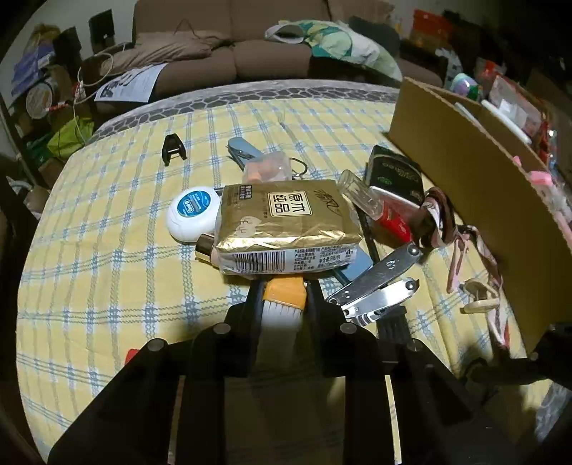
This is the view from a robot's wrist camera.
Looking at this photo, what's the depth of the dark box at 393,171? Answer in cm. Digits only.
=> 15.9
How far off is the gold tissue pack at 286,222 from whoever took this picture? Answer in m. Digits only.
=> 0.110
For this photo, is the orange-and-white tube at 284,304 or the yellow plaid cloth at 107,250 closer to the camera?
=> orange-and-white tube
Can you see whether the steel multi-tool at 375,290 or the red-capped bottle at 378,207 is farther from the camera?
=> red-capped bottle
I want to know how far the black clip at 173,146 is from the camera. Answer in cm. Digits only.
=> 19.3
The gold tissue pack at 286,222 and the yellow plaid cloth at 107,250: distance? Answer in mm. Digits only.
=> 144
